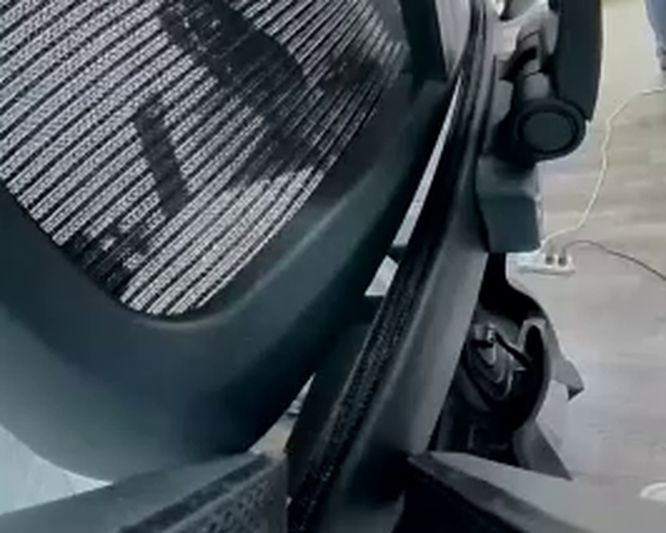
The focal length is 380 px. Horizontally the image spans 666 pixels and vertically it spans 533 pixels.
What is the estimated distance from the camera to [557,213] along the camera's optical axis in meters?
1.173

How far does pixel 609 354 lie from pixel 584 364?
0.073 m

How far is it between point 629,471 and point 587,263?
0.600 metres

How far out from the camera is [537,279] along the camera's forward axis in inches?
42.51

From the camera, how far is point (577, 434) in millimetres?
784

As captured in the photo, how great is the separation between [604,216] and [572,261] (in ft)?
0.695

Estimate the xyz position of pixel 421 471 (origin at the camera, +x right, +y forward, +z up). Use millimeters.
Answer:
(25, 97, -58)

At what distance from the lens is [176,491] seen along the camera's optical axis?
7.4cm

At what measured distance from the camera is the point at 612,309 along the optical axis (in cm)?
90.0

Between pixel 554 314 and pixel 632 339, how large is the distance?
0.225 metres

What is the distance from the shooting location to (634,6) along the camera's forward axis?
161.5cm

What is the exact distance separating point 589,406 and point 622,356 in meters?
0.160

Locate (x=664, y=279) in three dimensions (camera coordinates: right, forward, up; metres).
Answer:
(0.932, 0.855, -0.035)

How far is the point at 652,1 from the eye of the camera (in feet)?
3.823

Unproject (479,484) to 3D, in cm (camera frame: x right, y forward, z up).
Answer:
(3.6, 8.2, -5.4)

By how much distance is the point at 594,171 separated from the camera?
46.68 inches

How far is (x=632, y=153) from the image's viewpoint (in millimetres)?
1133
